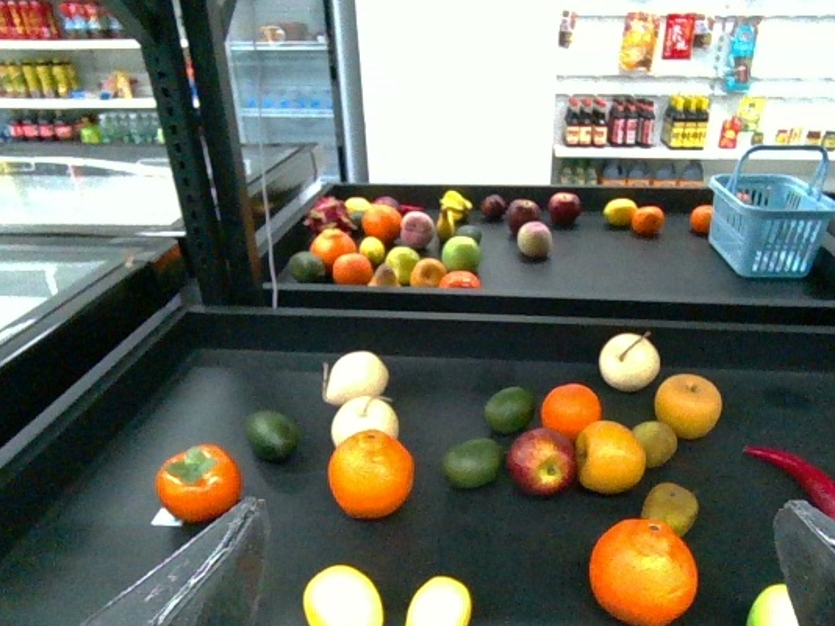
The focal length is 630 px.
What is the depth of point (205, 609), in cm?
8.0
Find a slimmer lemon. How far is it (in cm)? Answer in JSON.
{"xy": [438, 618], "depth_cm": 55.1}
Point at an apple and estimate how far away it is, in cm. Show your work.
Position in the image: (543, 460)
Edge pixels: (507, 461), (574, 461)
Size in pixels = 574 − 507 = 67 px
Real size ≈ 7.9 cm
Distance from the camera = focal length × real size ÷ size in pixels = 630 × 7.9 ÷ 67 = 74.3 cm
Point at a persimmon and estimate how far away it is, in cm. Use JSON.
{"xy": [197, 484], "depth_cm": 67.9}
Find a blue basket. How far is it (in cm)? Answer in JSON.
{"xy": [771, 219], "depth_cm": 134.2}
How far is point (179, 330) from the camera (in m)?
1.02
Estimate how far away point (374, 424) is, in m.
0.77
